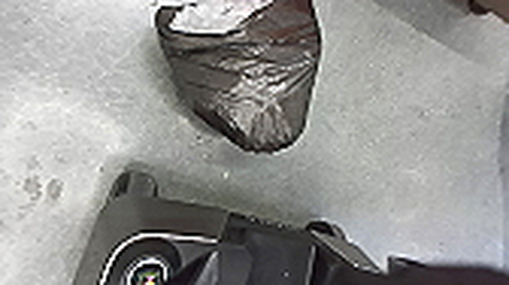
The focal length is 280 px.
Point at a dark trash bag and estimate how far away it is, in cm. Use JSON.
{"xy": [243, 71], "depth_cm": 47.1}
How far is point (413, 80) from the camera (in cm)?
101.6
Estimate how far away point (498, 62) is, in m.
1.253
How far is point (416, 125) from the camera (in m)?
1.073
